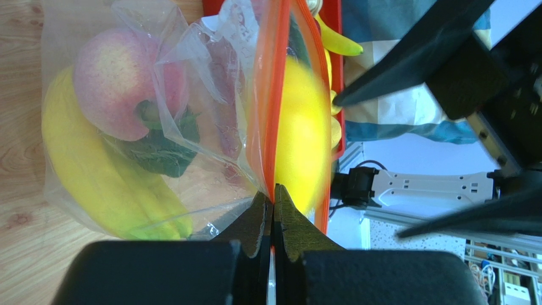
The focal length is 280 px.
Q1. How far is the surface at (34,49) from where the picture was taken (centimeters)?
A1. 23.0 cm.

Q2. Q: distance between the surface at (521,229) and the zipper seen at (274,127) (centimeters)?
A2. 12.7 cm.

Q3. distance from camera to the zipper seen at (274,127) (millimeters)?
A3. 125 mm.

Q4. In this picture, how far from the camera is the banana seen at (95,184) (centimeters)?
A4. 19.6 cm.

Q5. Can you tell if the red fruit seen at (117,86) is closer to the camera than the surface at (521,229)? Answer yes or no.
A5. No.

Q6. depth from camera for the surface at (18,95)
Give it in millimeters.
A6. 224 mm.

